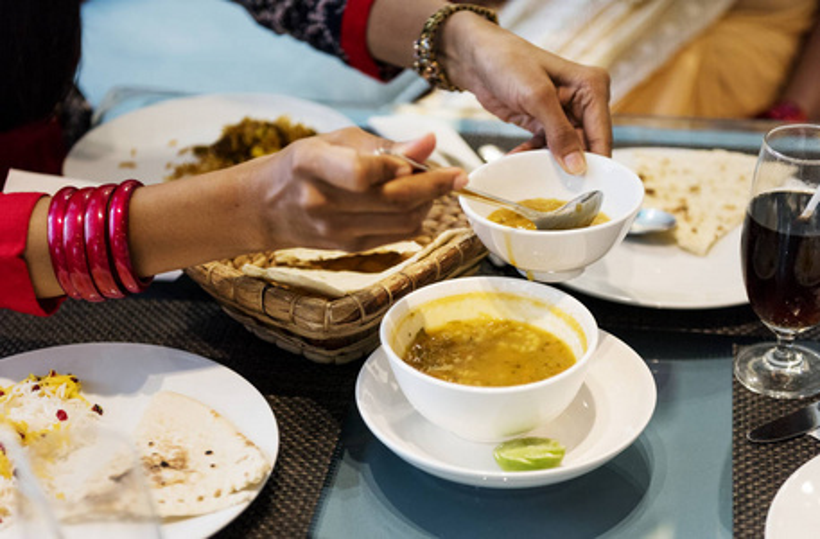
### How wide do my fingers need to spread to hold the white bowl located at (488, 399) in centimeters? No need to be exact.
Around 12 cm.

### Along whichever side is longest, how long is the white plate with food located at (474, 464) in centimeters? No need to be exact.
Around 16 cm.

